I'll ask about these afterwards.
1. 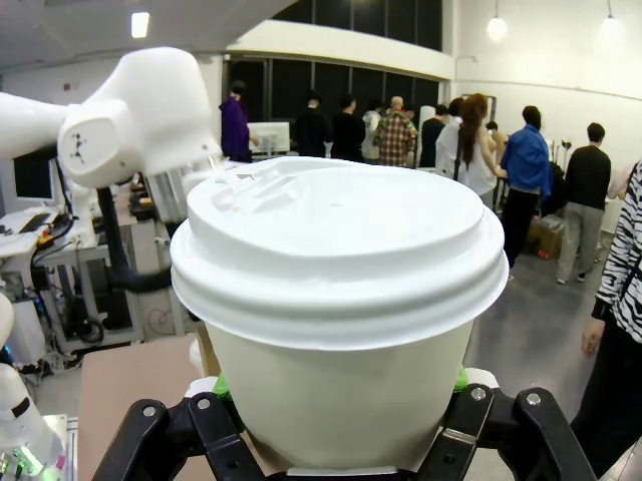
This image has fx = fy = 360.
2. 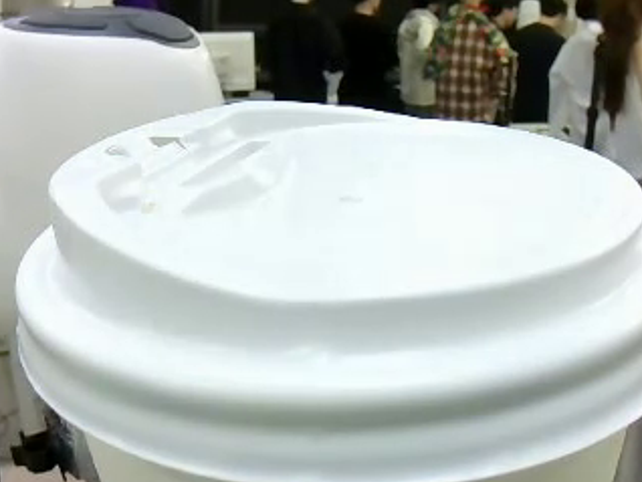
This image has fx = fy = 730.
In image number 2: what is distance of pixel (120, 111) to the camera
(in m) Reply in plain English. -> Looks like 0.23m.
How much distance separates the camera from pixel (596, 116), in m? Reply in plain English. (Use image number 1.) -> 4.50m or so.
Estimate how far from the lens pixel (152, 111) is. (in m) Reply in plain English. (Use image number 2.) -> Maybe 0.24m.
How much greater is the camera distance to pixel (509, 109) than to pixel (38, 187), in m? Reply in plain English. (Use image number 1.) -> Around 3.91m deeper.
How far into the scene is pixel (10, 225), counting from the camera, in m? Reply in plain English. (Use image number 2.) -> About 0.23m from the camera.
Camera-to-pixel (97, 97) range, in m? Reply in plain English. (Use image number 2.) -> Roughly 0.23m.
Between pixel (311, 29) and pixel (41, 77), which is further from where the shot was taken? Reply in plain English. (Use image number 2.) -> Pixel (311, 29) lies farther out.
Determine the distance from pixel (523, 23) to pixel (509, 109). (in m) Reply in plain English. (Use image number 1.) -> Estimated: 1.81m.
